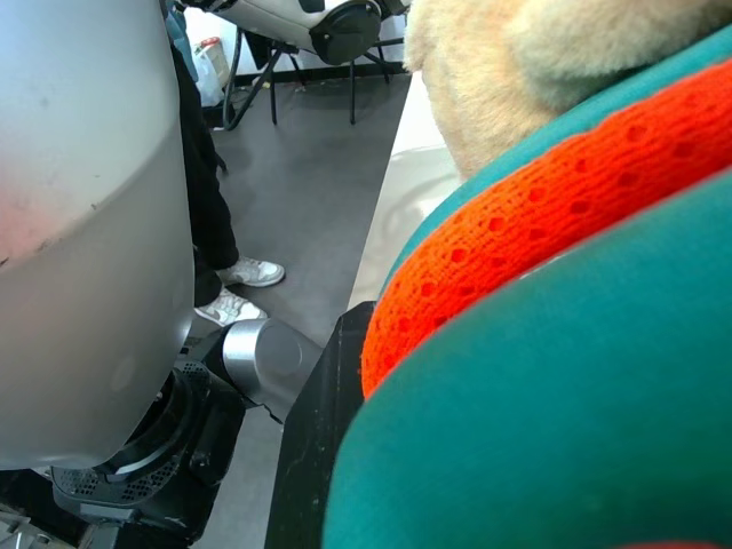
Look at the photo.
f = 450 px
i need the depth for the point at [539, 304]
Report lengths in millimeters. 48 millimetres from the camera.
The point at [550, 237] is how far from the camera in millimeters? Close to 52 millimetres.
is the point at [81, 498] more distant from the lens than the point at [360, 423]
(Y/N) Y.
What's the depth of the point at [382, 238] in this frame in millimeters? 409 millimetres.
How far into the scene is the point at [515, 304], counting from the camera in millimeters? The point at [515, 304] sits about 50 millimetres away.
